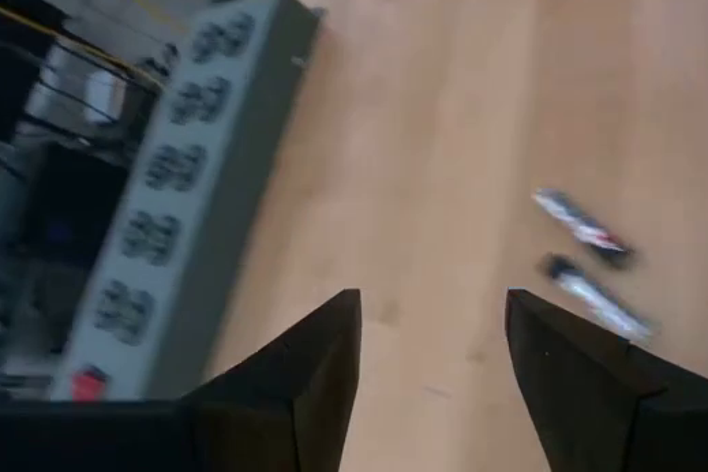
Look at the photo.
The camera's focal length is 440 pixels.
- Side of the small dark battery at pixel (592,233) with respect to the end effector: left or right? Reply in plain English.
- With respect to the fingers, the small dark battery at pixel (592,233) is located on the right.
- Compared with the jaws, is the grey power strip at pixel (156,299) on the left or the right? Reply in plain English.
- To grasp the grey power strip at pixel (156,299), the jaws have to slide left.
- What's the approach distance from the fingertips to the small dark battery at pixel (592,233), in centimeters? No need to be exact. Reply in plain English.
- The forward offset of the small dark battery at pixel (592,233) from the gripper's fingertips along the gripper's pointing direction is 6 cm.
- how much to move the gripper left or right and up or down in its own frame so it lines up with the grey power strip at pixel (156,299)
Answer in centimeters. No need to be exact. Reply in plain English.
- The in-plane displacement from the gripper axis to the grey power strip at pixel (156,299) amounts to 16 cm to the left and 8 cm down.
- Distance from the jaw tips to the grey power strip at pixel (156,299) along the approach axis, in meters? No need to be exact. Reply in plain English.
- Depth-wise, along the approach, the grey power strip at pixel (156,299) lies in front of the fingers by 0.14 m.
